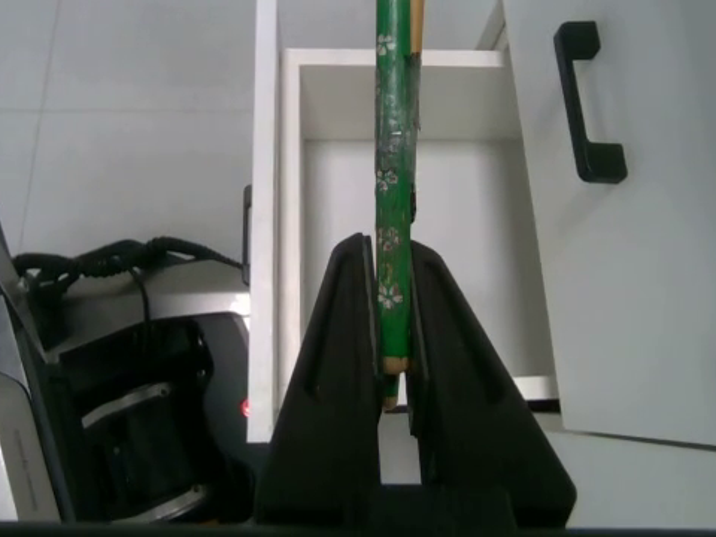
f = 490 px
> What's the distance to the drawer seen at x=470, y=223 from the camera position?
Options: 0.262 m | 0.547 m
0.547 m
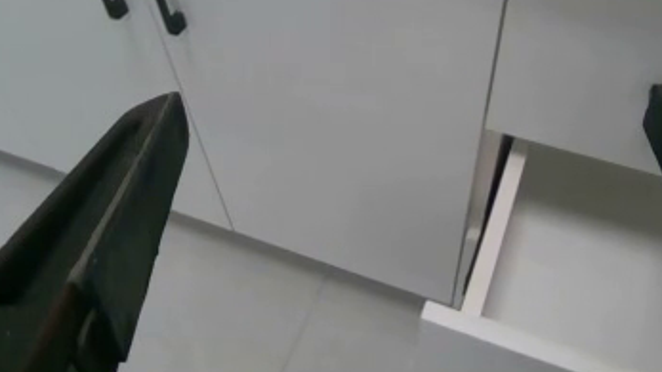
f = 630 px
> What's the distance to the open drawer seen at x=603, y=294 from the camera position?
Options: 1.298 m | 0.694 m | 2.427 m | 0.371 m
0.694 m
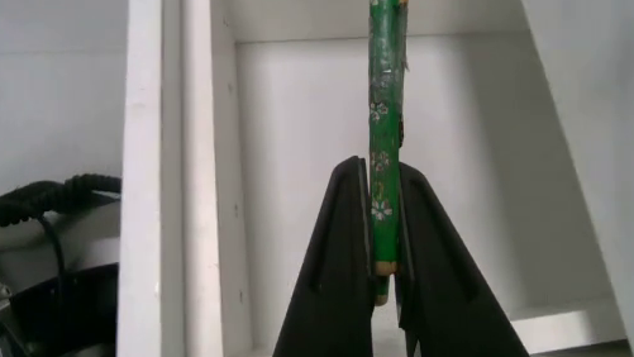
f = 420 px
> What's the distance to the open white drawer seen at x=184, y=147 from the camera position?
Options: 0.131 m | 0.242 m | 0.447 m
0.242 m
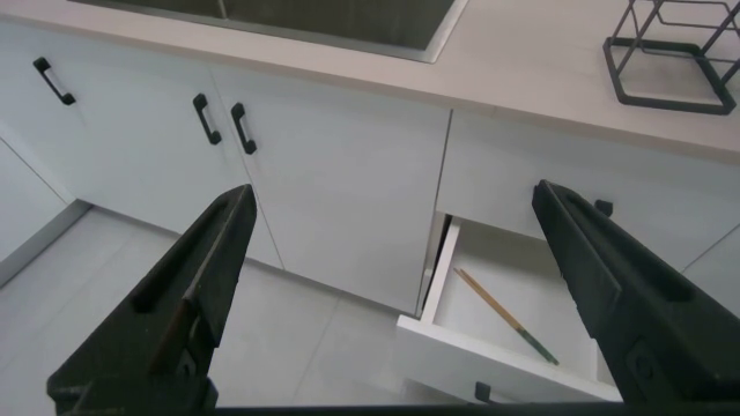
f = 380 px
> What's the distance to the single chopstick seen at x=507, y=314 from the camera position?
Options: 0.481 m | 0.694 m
0.694 m
